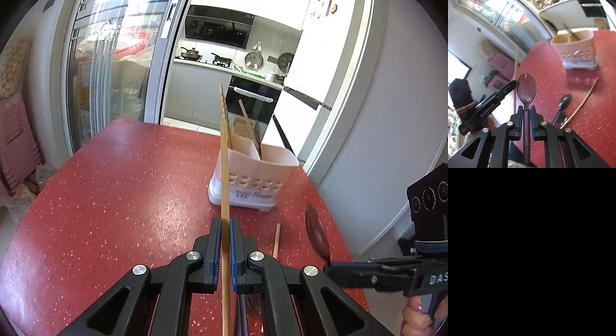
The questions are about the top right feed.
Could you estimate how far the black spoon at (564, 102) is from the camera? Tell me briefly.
Measured from the camera, the black spoon at (564, 102) is 0.242m away.
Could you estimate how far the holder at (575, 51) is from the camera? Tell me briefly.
Measured from the camera, the holder at (575, 51) is 0.213m away.
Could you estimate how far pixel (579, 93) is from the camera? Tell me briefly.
Measured from the camera, pixel (579, 93) is 0.225m away.
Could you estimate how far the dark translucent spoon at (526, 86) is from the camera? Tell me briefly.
Measured from the camera, the dark translucent spoon at (526, 86) is 0.136m away.
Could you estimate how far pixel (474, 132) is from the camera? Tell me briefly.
Measured from the camera, pixel (474, 132) is 0.107m away.
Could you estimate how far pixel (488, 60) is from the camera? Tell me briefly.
Measured from the camera, pixel (488, 60) is 1.415m away.
